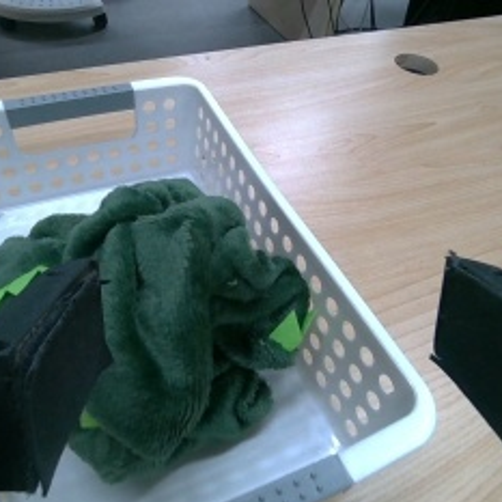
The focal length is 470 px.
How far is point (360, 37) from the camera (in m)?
0.55
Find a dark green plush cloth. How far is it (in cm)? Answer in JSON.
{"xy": [201, 296], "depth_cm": 16.7}
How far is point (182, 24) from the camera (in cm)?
186.3
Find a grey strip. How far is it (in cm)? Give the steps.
Pixel: (80, 102)
Edge pixels: (6, 115), (132, 94)
Span in the image = √((132 - 6)² + (115 - 94)²) = 128 px
Real span ≈ 7.7 cm
Distance = focal length × real span / span in the image = 470 × 7.7 / 128 = 28.3 cm
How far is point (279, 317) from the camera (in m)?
0.22
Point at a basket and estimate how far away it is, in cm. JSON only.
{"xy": [350, 419], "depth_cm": 22.3}
